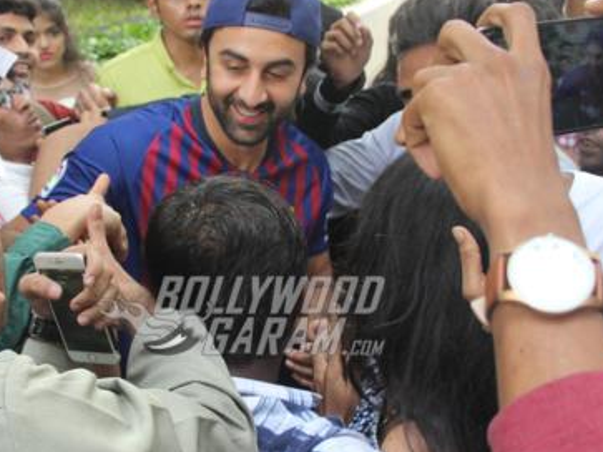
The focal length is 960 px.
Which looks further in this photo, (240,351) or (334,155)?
(334,155)

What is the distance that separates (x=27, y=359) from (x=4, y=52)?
1.91m

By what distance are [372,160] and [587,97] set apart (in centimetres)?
182

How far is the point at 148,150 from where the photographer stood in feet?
9.17

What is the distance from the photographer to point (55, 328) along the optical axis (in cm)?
173

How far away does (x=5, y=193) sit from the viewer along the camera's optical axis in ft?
9.86

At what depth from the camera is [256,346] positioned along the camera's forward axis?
76.7 inches

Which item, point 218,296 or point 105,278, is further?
point 218,296

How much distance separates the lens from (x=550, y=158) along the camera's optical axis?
99 centimetres

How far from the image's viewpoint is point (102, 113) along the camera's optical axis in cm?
344

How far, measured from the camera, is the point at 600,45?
55.8 inches

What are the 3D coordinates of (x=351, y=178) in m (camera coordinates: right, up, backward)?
(0.17, 0.16, -3.26)

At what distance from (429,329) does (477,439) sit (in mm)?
201

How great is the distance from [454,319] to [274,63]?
4.73 feet

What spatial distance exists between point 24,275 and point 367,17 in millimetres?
9446

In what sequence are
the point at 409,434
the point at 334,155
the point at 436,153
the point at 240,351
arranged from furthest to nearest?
the point at 334,155 → the point at 240,351 → the point at 409,434 → the point at 436,153

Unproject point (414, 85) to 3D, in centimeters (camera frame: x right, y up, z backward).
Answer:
(12, 15, -108)

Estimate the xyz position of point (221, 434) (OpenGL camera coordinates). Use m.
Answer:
(-0.11, -0.29, -1.33)

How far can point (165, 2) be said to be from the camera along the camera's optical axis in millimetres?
4300

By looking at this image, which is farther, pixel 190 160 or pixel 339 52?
pixel 339 52

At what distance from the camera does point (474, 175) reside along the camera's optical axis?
97 centimetres

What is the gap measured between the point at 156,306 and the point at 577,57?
943mm

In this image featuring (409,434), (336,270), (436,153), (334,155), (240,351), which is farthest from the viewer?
(334,155)
